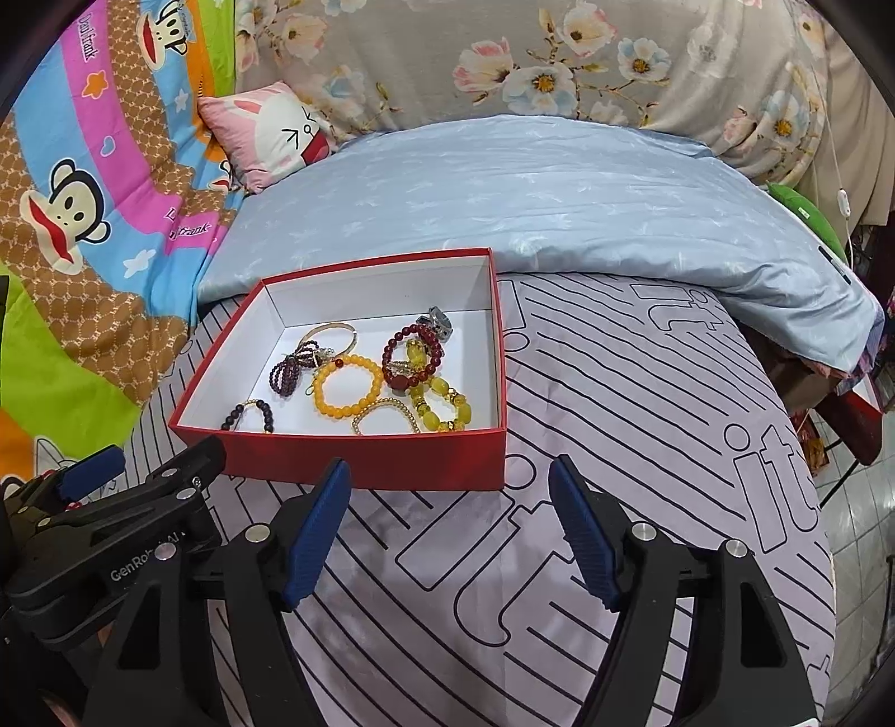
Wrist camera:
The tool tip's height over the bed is 8.2 cm.
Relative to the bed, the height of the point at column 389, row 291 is 2.7 cm.
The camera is 20.2 cm above the bed.
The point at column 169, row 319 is 2.8 cm above the bed.
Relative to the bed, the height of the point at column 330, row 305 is 1.9 cm.
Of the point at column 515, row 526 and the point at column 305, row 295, the point at column 305, row 295 is higher.
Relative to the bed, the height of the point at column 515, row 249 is 2.9 cm.
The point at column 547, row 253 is 2.5 cm above the bed.
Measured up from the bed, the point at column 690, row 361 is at 0.0 cm.
